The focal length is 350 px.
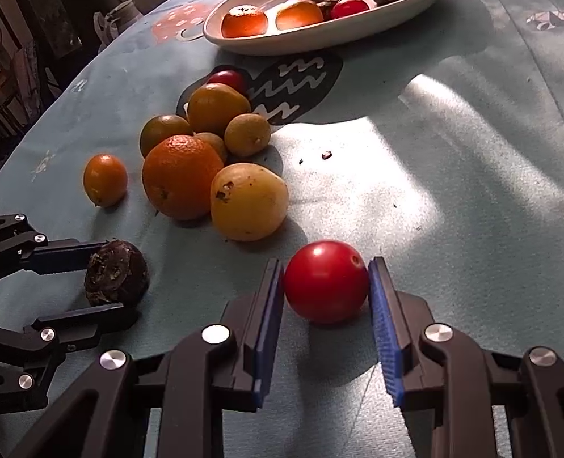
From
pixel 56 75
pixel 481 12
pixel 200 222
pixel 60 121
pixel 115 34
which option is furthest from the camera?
pixel 56 75

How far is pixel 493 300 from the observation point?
0.107 meters

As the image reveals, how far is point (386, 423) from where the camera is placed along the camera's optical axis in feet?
0.320

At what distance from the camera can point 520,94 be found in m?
0.154

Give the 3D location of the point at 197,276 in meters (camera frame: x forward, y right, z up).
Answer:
(0.170, -0.042, -0.024)

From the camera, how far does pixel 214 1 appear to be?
46.6 centimetres

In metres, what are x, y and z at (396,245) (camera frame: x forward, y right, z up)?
(0.138, 0.047, -0.007)

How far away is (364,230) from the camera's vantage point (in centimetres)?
14.9

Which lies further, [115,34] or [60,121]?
[115,34]

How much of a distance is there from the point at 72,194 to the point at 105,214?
0.250ft

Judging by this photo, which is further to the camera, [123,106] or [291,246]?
[123,106]

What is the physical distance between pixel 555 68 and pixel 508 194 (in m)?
0.109

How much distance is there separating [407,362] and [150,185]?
15.0cm

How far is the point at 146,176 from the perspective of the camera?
0.176 m

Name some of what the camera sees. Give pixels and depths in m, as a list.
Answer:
- dark fruit [117, 277]: 0.166 m
- red tomato [326, 280]: 0.113 m

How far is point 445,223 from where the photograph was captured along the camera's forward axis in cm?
13.3

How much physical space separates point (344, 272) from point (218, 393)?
0.059 meters

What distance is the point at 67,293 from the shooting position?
20.0 centimetres
